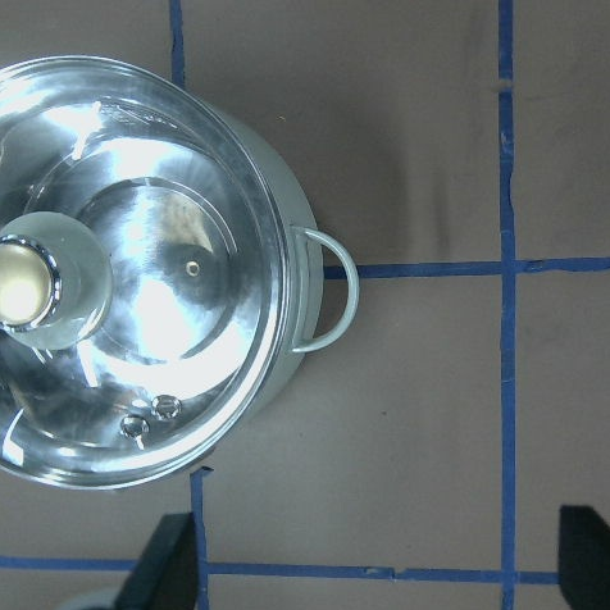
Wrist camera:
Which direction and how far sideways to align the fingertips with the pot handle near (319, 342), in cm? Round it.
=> Left by 2 cm.
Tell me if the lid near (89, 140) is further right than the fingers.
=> No.
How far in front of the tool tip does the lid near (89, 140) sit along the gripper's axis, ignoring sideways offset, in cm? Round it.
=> 26 cm.
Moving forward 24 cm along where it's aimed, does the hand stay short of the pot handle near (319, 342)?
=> No.
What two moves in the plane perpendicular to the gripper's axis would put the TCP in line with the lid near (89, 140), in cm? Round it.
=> Left by 18 cm, up by 14 cm.
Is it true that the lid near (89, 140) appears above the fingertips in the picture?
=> Yes.
